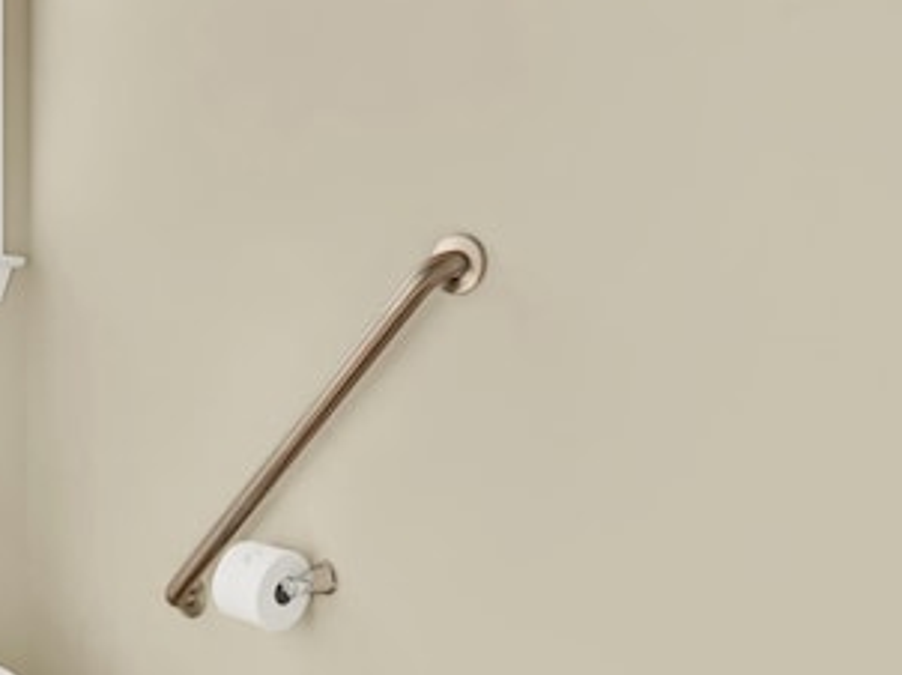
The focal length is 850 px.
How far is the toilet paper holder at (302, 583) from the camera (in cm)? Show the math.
Edges: (273, 589), (338, 575)
True span ≈ 10.3 cm
Apparent span = √((338 − 273)² + (589 − 575)²) = 66 px
Distance = focal length × true span ÷ apparent span = 850 × 10.3 ÷ 66 = 132.7 cm
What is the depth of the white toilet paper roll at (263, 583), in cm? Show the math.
Edges: (210, 588), (310, 588)
True span ≈ 15.2 cm
Apparent span = 310 − 210 = 100 px
Distance = focal length × true span ÷ apparent span = 850 × 15.2 ÷ 100 = 129.2 cm
